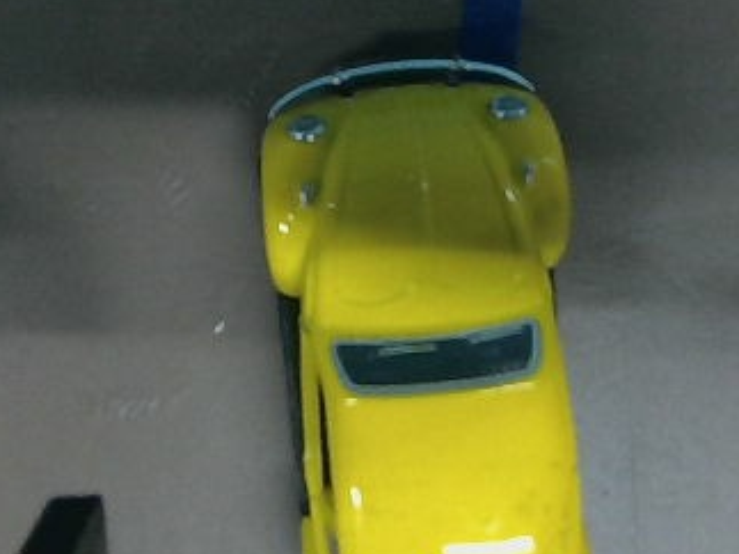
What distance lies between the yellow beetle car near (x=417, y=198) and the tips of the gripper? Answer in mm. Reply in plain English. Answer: The distance from the fingertips to the yellow beetle car near (x=417, y=198) is 49 millimeters.
